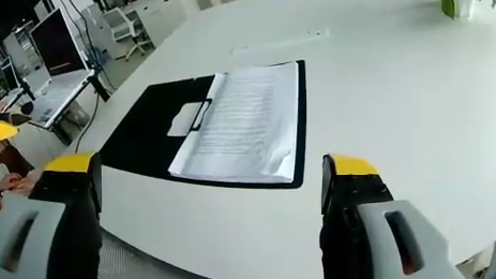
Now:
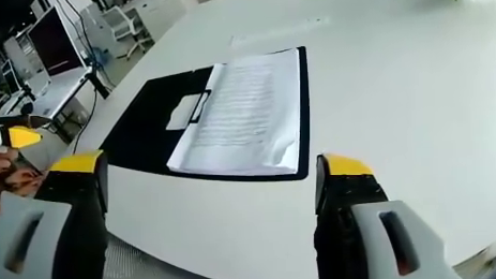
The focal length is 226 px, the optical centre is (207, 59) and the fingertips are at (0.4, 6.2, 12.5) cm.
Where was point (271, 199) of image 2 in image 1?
[268, 205]
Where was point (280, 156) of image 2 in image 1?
[277, 165]
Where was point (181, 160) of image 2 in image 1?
[182, 166]
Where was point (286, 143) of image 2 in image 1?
[283, 153]
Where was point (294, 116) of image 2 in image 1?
[291, 128]
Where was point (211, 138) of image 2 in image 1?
[211, 147]
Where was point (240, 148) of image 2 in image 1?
[239, 157]
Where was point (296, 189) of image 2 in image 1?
[292, 196]
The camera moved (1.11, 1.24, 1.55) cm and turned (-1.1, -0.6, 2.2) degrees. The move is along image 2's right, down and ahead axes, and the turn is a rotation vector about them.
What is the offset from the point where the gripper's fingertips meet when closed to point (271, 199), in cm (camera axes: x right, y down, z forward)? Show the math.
In image 1: (268, 205)
Lens distortion: too large to triangulate
Depth: about 23.9 cm
Right of the camera: about 8.1 cm
Down from the camera: about 17.6 cm
Offset = (right, down, depth) - fingertips = (8.1, 17.6, 23.9) - (0.4, 6.2, 12.5) = (7.7, 11.4, 11.4) cm
Between the fingers? no
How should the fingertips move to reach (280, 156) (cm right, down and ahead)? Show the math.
In image 1: (277, 165)
Lens distortion: too large to triangulate
Depth: about 27.7 cm
Right of the camera: about 9.9 cm
Down from the camera: about 13.2 cm
Offset = (right, down, depth) - fingertips = (9.9, 13.2, 27.7) - (0.4, 6.2, 12.5) = (9.5, 7.0, 15.2) cm
Between the fingers? no
